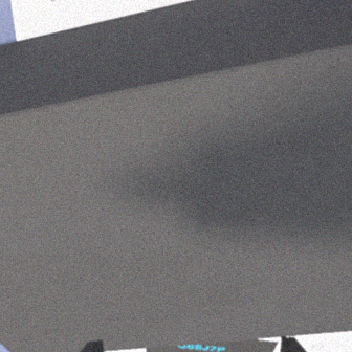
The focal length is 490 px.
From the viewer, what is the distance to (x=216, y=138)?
15.0 cm

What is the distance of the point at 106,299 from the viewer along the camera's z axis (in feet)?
0.721

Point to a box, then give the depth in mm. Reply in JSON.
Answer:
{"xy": [209, 169], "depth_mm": 159}

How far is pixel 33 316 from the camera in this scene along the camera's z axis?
0.235 m

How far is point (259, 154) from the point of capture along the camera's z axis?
15.3 centimetres

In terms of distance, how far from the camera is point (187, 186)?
0.543ft

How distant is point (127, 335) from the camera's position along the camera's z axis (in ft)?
0.794

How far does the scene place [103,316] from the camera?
23.1 centimetres

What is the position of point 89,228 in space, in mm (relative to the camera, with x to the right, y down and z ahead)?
(-32, 20, 186)

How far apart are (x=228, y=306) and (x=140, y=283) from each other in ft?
0.135

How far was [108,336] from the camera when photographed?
24.4cm

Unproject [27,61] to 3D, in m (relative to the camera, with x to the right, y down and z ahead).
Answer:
(-0.052, -0.040, 0.173)

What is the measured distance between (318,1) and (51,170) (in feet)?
0.330
